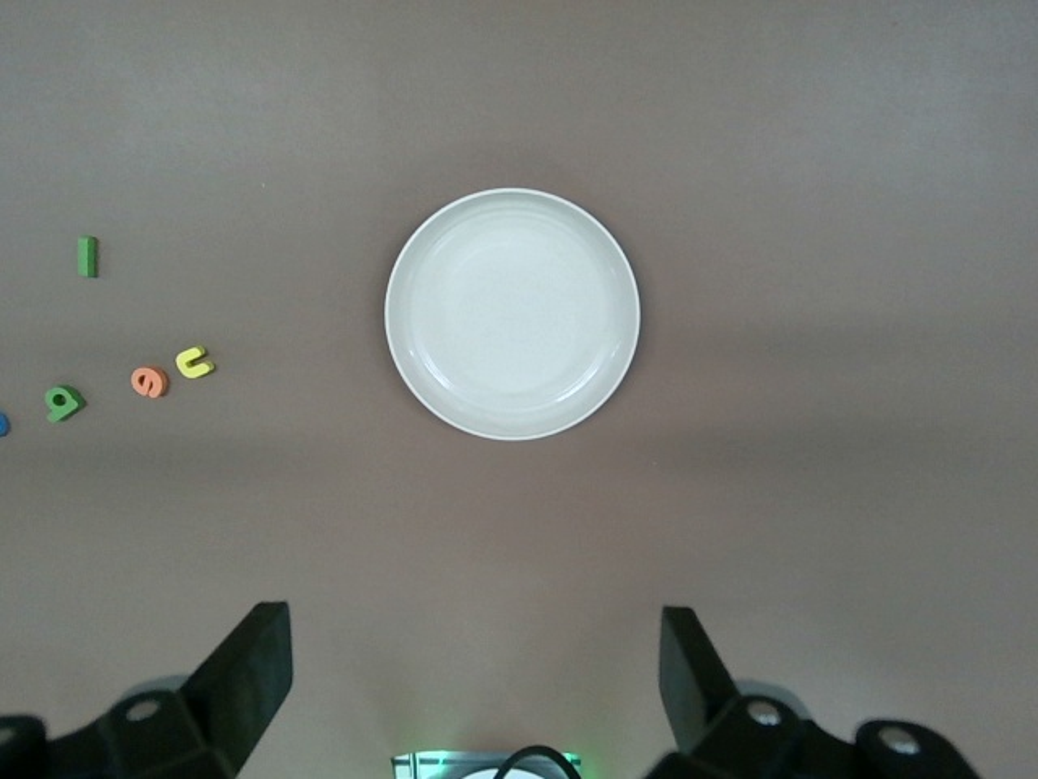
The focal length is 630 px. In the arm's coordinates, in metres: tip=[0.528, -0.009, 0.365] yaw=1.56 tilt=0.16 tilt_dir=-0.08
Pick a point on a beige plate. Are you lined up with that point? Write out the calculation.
Beige plate: pixel (514, 314)
Spot straight below the gripper: (509, 342)
Offset right in the picture ≈ 0.005 m
Offset up in the picture ≈ 0.024 m
Picture right, in the arm's axes = (cos(yaw), sin(yaw)) = (cos(1.56), sin(1.56)) = (0.011, 1.000)
Picture up, in the arm's axes = (-sin(yaw), cos(yaw)) = (-1.000, 0.011)
Move = offset right × picture right + offset up × picture up = 0.005 × (0.011, 1.000) + 0.024 × (-1.000, 0.011) = (-0.024, 0.005) m
New position = tip + move = (0.528, -0.009) + (-0.024, 0.005) = (0.504, -0.004) m
Distance to move = √((-0.024)² + 0.005²) = 0.025 m
Lined up (within 0.02 m)? 0.025 ≥ 0.02, so no
